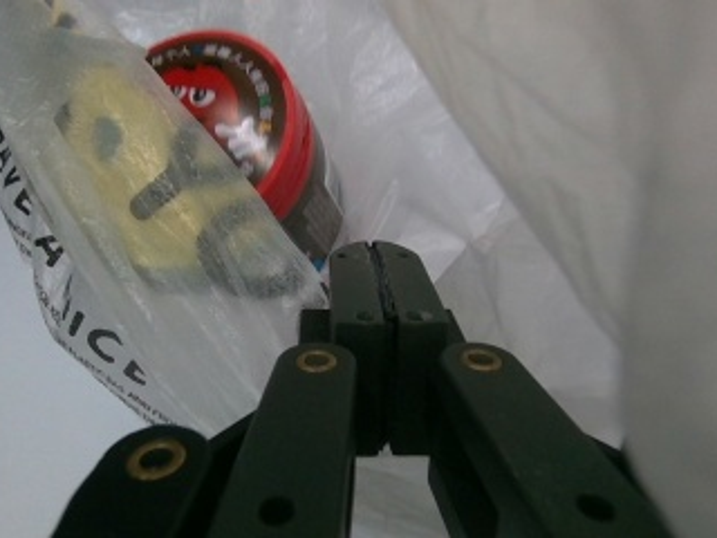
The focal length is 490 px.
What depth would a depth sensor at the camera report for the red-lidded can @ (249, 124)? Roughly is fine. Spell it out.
twelve centimetres
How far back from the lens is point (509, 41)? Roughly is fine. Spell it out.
twenty centimetres
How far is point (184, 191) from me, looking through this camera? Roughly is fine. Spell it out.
nine centimetres
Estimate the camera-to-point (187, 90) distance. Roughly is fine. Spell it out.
thirteen centimetres
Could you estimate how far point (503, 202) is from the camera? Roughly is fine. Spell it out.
nineteen centimetres
